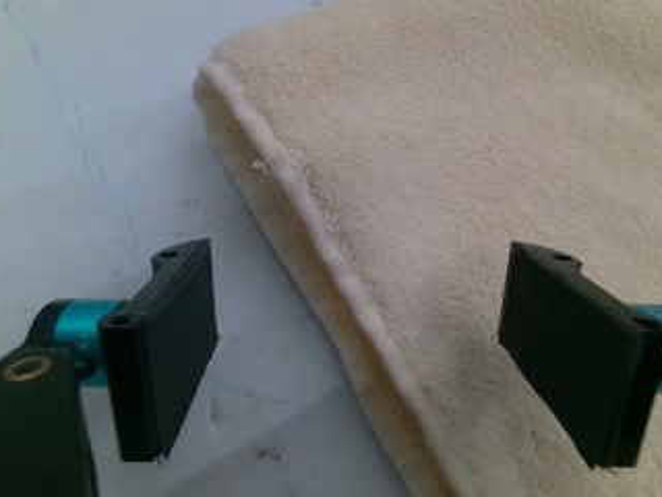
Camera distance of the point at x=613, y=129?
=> 14.2 cm.
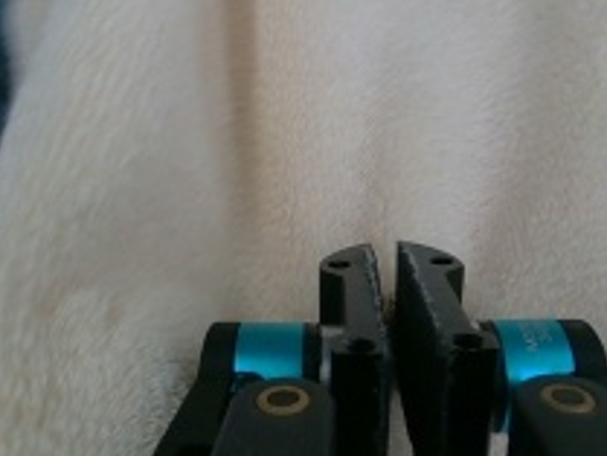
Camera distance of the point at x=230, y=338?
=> 9.0 cm.
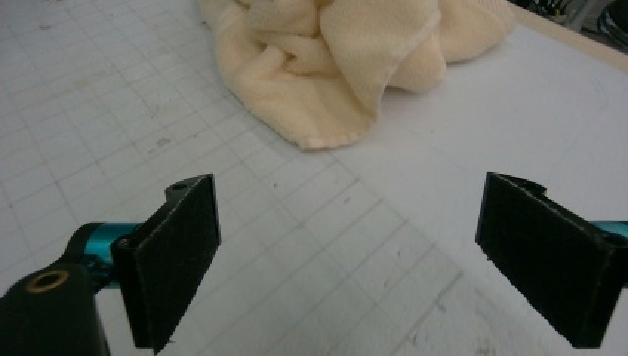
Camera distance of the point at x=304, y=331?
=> 15.2 cm.
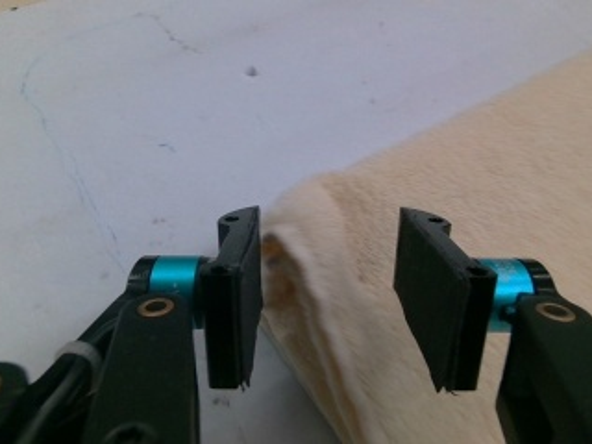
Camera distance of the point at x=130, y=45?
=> 19.0 cm.
